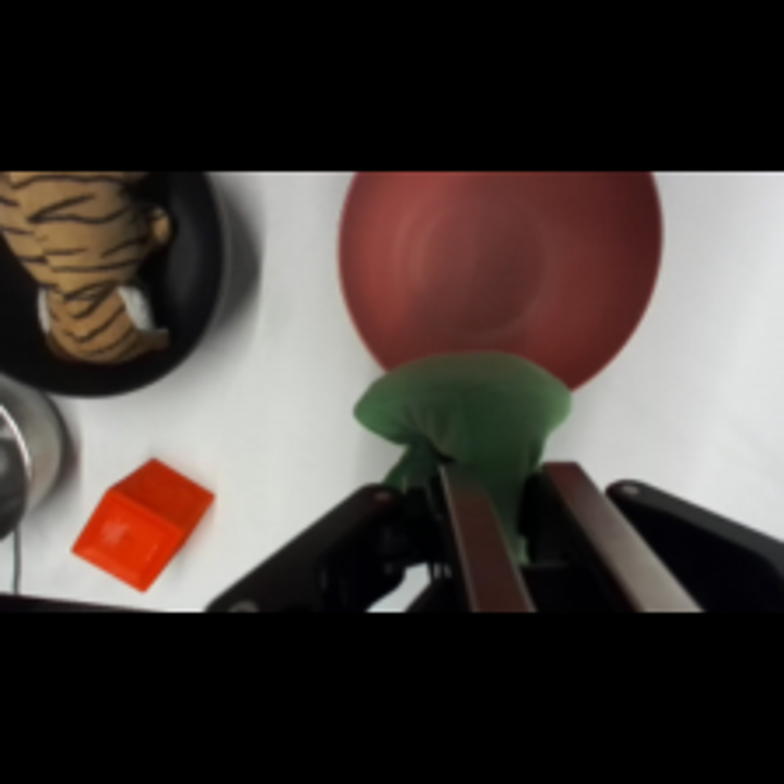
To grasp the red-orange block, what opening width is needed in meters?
0.057m.
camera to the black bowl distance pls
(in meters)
0.290m.
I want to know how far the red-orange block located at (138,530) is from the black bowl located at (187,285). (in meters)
0.168m.
